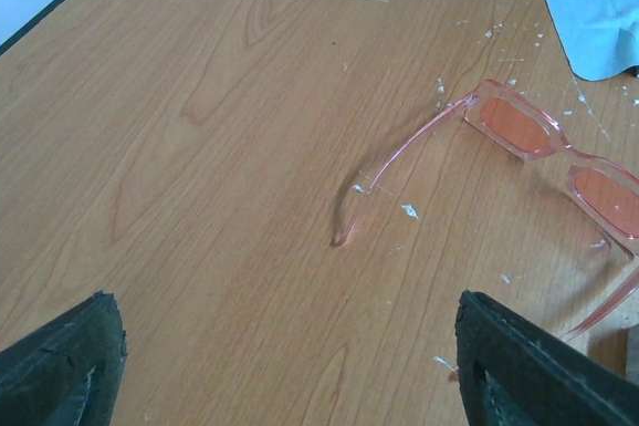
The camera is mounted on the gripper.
**Question:** how far do the fingers have to go forward to get to the cloth at (595, 22)
Use a full sentence.
**Answer:** The cloth at (595, 22) lies ahead of the gripper tips, along the gripper axis, by 32.7 centimeters.

**Question:** The gripper should point straight at the cloth at (595, 22). How far must it move in each in-plane direction? Use a full sentence.
**Answer:** To aim the arm at the cloth at (595, 22), jog it 27.2 centimeters to the right and 2.6 centimeters up.

